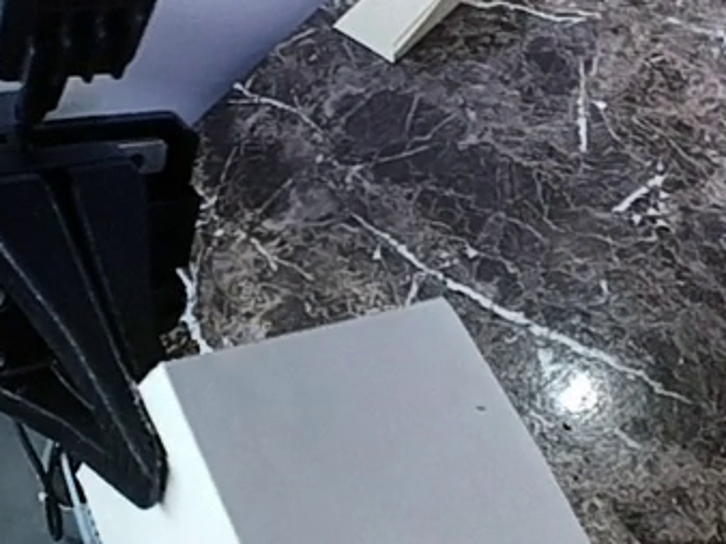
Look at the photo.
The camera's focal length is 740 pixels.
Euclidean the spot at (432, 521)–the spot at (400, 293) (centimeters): 33.6
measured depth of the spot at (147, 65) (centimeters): 69.1
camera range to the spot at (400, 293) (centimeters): 48.4
